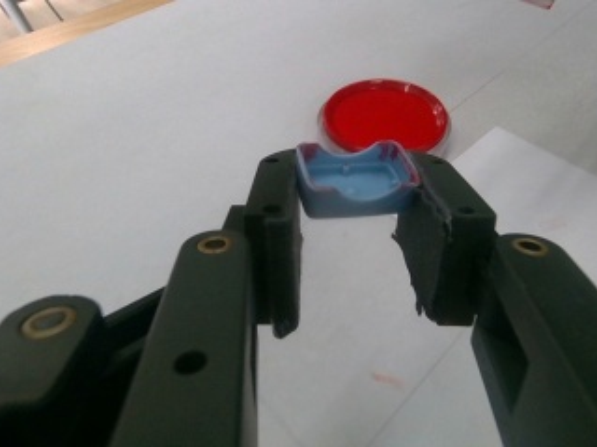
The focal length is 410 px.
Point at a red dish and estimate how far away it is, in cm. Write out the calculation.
Position in the image: (385, 112)
Edge pixels: (321, 116), (446, 113)
Size in the image = sqrt((446 - 321)^2 + (116 - 113)^2) = 125 px
Real size ≈ 7.5 cm
Depth = focal length * real size / size in the image = 410 * 7.5 / 125 = 24.6 cm
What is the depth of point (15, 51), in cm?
37.2
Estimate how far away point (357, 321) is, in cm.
17.6
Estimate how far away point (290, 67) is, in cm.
30.9
